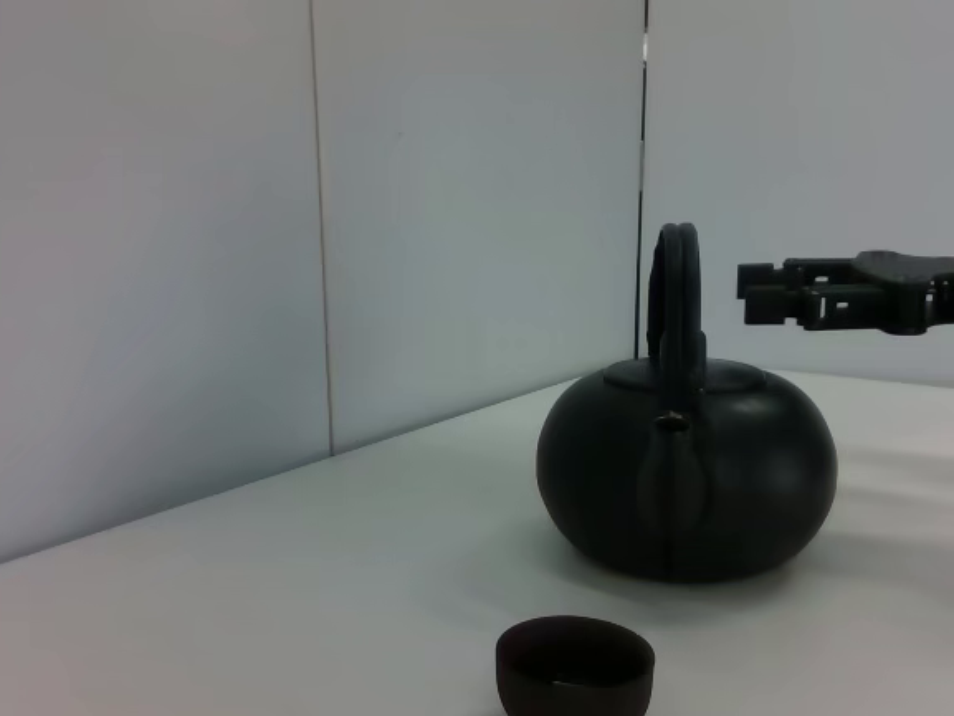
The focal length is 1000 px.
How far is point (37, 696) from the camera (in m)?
0.376
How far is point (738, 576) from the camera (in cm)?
44.4
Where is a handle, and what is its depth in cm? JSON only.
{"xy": [677, 343], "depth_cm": 42.5}
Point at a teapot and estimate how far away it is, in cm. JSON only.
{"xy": [686, 463], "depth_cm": 39.5}
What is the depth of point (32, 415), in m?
0.521
